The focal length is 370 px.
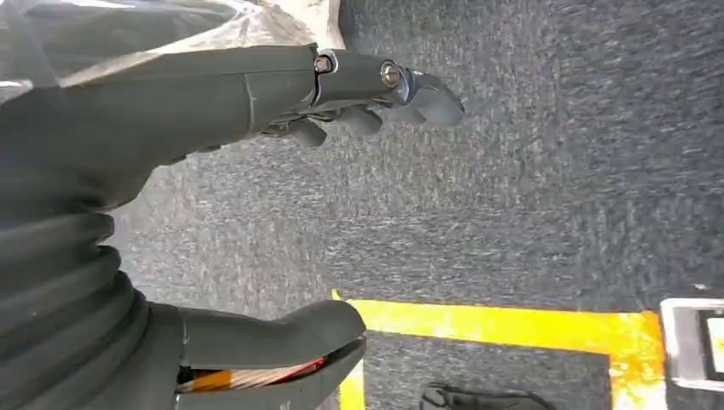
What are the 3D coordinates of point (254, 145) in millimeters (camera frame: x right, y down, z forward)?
(-305, -165, 981)

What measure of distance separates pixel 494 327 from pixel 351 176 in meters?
0.417

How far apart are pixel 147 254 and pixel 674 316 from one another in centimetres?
142.0

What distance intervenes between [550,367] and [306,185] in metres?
0.617

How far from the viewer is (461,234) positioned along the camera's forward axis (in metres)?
0.675

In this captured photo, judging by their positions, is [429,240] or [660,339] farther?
[429,240]

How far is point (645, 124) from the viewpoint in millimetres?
533

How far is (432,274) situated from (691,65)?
1.659 feet

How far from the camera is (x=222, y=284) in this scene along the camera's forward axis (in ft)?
3.429

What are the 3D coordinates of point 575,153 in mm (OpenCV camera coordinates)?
(330, -86, 579)

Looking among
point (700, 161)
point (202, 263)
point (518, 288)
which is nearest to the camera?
point (700, 161)

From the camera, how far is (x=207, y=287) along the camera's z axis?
1.081 m

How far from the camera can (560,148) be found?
591mm

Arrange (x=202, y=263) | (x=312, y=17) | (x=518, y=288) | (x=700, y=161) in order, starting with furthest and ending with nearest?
(x=202, y=263)
(x=312, y=17)
(x=518, y=288)
(x=700, y=161)

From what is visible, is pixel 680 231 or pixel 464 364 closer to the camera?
pixel 680 231

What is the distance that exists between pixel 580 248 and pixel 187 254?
106.7cm

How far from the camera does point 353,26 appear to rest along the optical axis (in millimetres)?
813

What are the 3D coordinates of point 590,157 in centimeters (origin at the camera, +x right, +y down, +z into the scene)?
(34.8, -7.8, 56.8)

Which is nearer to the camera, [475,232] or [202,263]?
[475,232]

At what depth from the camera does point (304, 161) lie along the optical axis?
88.7 cm

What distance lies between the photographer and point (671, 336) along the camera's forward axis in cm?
50.9

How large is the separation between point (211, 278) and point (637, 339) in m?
1.014

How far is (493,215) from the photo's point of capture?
2.114ft
